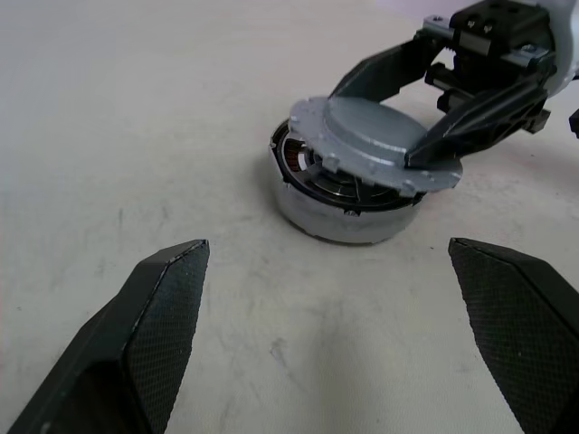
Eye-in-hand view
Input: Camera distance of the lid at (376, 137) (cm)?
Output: 16.3
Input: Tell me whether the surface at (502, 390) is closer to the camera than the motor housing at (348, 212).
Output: yes
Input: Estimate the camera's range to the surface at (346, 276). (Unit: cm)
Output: 18.7
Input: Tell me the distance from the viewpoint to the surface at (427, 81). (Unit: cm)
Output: 21.1
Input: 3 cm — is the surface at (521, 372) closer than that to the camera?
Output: no
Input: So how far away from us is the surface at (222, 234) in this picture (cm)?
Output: 19.2
